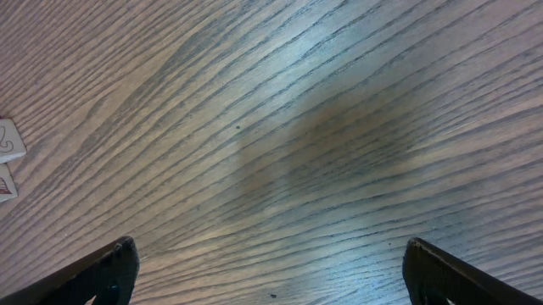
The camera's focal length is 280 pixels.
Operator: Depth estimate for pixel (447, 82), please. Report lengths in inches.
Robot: 5.6 inches.
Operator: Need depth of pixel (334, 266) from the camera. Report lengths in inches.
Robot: 7.1 inches.
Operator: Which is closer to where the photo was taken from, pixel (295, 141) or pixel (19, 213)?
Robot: Pixel (295, 141).
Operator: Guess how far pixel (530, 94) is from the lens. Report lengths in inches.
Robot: 5.3 inches.
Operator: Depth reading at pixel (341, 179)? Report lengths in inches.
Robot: 6.5 inches.
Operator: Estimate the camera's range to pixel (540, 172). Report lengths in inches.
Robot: 5.6 inches.
